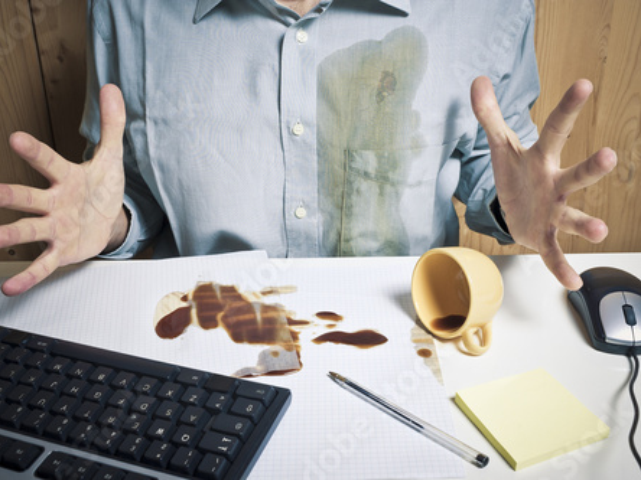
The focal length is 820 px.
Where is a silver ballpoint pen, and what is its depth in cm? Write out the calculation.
Pixel: (415, 423)
Edge pixels: (329, 374), (487, 463)
Size in the image = √((487 − 329)² + (463 − 374)²) = 181 px
Physical size ≈ 11.5 cm
Distance from the camera = focal length × physical size ÷ size in the image = 820 × 11.5 ÷ 181 = 52.1 cm
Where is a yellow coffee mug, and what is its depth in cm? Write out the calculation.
Pixel: (458, 294)
Edge pixels: (436, 248), (484, 352)
Size in the image = √((484 − 436)² + (352 − 248)²) = 115 px
Physical size ≈ 8.7 cm
Distance from the camera = focal length × physical size ÷ size in the image = 820 × 8.7 ÷ 115 = 62.0 cm
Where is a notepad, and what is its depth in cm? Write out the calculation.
Pixel: (530, 417)
Edge pixels: (455, 400), (607, 434)
Size in the image = √((607 − 455)² + (434 − 400)²) = 156 px
Physical size ≈ 10.1 cm
Distance from the camera = focal length × physical size ÷ size in the image = 820 × 10.1 ÷ 156 = 53.1 cm
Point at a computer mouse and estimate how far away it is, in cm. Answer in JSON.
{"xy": [618, 312], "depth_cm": 60.5}
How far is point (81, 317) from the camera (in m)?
0.64
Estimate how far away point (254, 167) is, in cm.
80.2
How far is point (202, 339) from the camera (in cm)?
61.4
